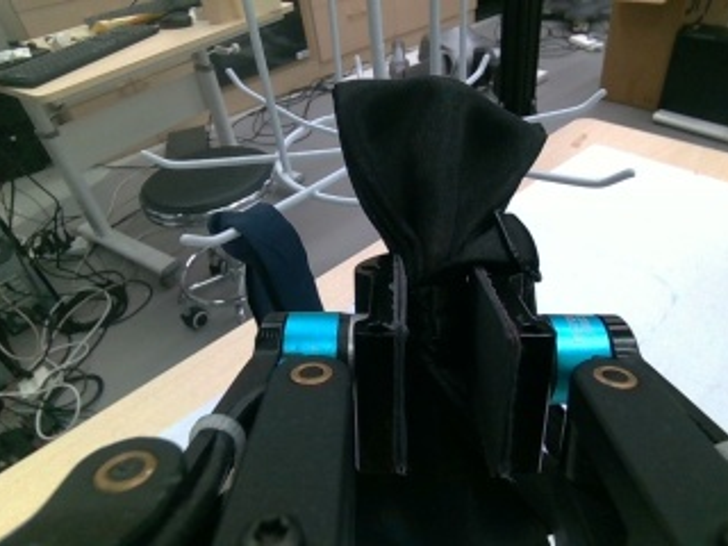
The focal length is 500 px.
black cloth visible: Yes
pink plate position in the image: Not in view
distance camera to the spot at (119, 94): 162 cm
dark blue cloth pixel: (271, 260)
